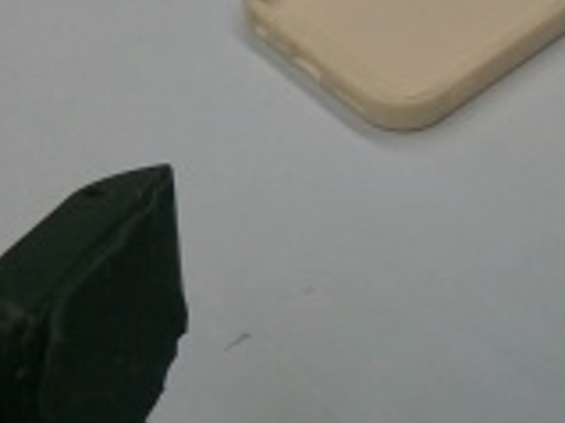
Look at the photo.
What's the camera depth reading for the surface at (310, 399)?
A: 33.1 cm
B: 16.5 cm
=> B
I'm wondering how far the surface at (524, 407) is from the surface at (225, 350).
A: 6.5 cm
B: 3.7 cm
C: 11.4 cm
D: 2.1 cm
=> A
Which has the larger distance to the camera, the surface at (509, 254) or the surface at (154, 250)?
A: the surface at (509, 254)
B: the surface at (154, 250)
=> A
